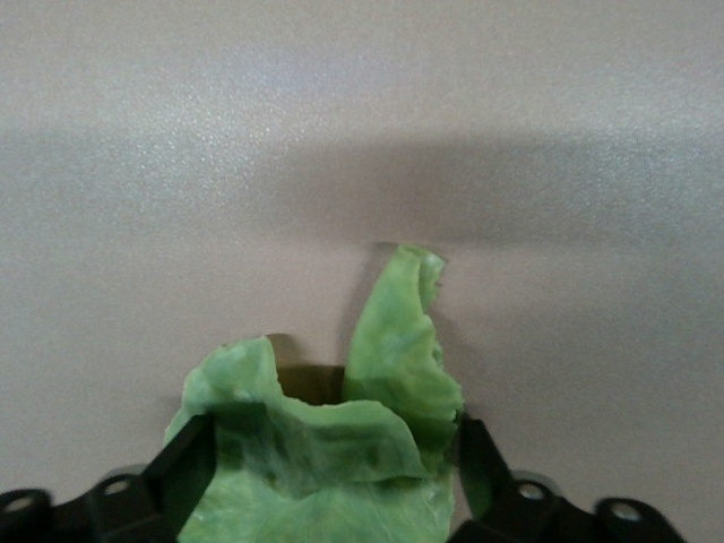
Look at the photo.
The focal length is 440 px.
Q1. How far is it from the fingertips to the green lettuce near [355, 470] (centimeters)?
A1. 3.1

